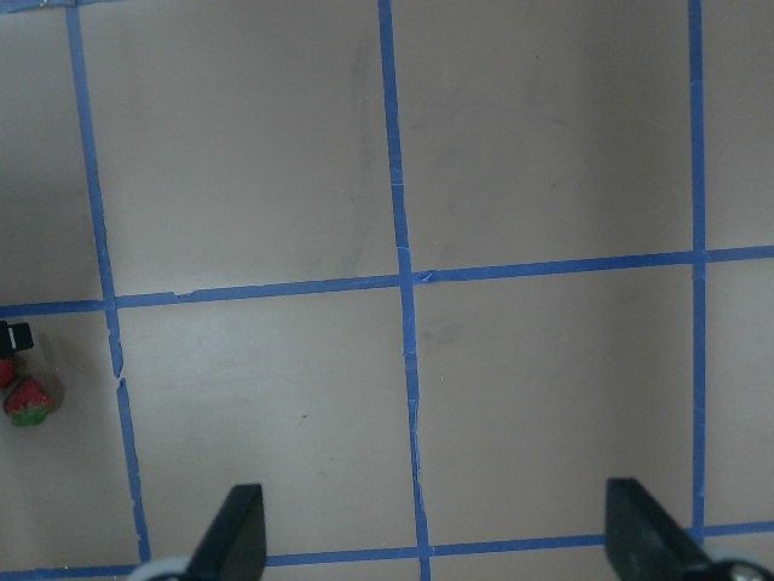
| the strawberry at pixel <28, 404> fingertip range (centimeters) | 41.7 |
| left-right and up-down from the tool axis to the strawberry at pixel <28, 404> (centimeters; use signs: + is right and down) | -30.4, 6.2 |
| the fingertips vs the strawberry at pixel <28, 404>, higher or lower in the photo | lower |
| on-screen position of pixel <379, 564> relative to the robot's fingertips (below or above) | below |
